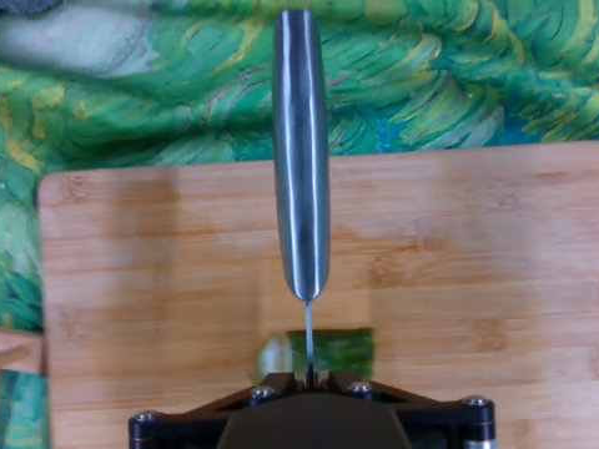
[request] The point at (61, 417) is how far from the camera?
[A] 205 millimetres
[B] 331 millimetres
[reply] [B] 331 millimetres
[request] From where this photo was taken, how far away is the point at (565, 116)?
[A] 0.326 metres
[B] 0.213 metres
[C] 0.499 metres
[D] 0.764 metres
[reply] [A] 0.326 metres
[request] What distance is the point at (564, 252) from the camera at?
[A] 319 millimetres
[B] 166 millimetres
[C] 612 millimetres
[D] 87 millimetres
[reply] [A] 319 millimetres
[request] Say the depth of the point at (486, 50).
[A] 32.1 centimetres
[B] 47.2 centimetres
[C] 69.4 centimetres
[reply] [A] 32.1 centimetres
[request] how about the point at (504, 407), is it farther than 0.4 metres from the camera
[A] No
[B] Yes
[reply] [A] No
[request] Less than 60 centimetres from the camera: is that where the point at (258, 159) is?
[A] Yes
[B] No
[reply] [A] Yes
